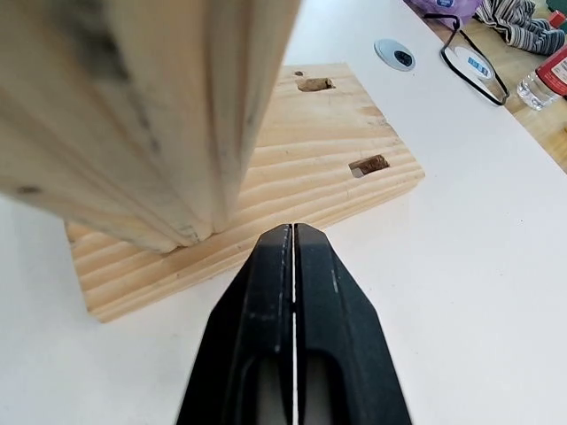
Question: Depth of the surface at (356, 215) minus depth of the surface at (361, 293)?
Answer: Roughly 0.146 m.

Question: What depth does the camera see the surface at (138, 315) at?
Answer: Roughly 0.145 m.

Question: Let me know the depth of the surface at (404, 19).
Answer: Roughly 0.374 m.

